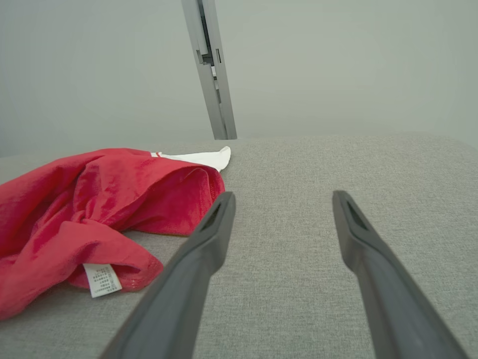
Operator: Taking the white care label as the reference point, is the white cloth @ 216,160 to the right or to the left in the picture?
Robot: Right.
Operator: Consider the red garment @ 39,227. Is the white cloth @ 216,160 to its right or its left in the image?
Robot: Right.
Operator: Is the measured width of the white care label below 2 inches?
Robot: Yes.
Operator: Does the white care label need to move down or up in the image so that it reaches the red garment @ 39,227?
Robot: Up.
